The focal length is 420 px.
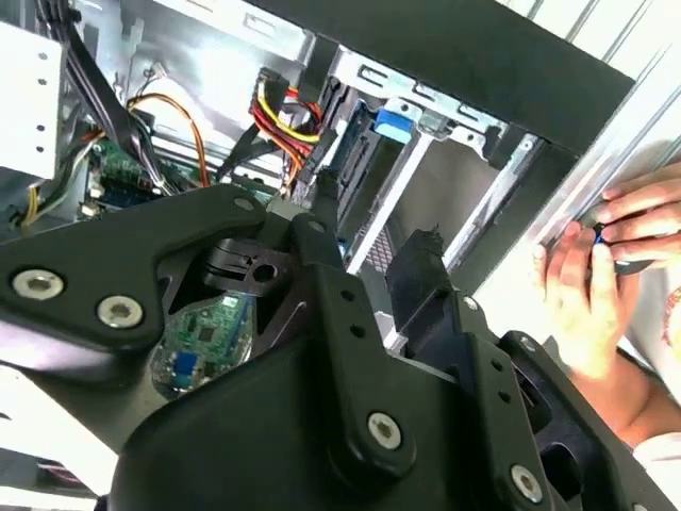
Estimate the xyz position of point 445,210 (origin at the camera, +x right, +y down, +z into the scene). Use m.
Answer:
(0.072, -0.029, 0.284)

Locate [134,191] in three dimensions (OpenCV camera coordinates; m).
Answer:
(-0.168, -0.051, 0.346)

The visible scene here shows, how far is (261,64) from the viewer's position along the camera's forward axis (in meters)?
0.316

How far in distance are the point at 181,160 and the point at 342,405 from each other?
330 millimetres

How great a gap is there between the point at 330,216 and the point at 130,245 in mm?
65

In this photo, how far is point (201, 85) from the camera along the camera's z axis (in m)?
0.322

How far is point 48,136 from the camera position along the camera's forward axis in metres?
0.178

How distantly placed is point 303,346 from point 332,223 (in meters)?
0.053

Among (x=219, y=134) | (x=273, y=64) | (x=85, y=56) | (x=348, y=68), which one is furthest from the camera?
(x=219, y=134)

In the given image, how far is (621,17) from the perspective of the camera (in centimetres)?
32.2

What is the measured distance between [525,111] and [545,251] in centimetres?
29.9

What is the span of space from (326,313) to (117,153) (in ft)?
1.039

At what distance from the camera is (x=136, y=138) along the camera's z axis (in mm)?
256

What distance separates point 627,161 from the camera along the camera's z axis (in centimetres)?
39.2

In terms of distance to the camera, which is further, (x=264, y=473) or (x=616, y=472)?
(x=616, y=472)

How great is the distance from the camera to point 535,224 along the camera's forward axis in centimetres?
42.9

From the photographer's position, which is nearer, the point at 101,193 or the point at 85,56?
the point at 85,56

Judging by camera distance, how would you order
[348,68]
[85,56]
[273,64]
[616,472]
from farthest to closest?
[273,64] → [85,56] → [348,68] → [616,472]

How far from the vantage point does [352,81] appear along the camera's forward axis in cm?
16.8

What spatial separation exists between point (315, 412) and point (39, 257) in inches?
1.97

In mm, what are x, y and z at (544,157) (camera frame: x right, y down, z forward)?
(94, -44, 191)

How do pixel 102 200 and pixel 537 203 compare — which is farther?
pixel 102 200

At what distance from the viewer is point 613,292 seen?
399 millimetres
